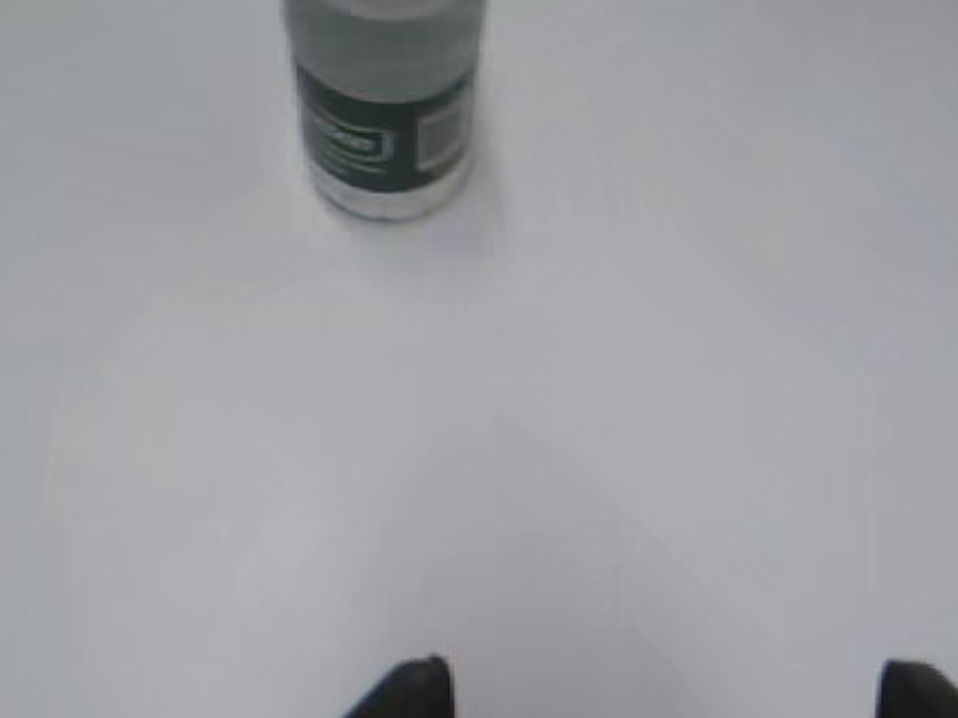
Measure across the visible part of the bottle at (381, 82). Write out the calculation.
Real size ≈ 5.2 cm
Edge pixels: (297, 82), (473, 82)
Apparent size = 473 - 297 = 176 px
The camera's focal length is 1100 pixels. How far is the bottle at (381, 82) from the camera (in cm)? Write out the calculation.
Distance from the camera = focal length * real size / apparent size = 1100 * 5.2 / 176 = 32.5 cm
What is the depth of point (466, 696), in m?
0.356
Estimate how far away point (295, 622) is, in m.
0.352
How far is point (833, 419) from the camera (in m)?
0.413
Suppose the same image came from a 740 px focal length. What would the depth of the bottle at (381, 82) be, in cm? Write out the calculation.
Distance from the camera = focal length * real size / apparent size = 740 * 5.2 / 176 = 21.9 cm
